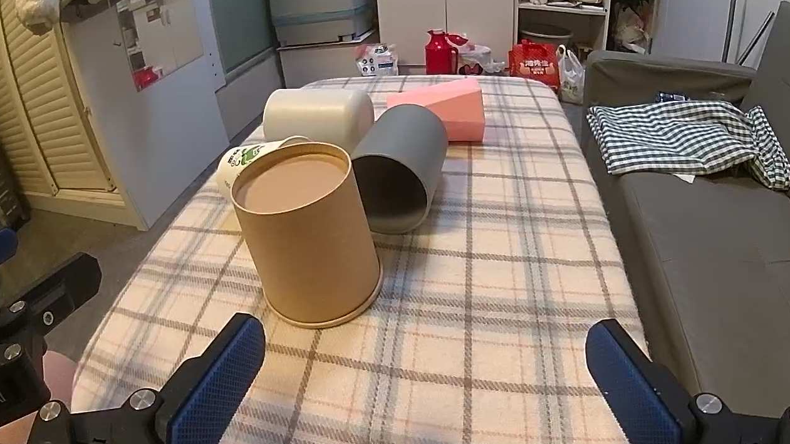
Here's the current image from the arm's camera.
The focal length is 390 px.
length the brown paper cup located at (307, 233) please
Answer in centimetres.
About 11.9 cm.
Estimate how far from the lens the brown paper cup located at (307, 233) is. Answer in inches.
About 7.7 in.
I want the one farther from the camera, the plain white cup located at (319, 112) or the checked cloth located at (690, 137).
The checked cloth.
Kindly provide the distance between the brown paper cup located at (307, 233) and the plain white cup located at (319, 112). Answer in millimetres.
About 198 mm.
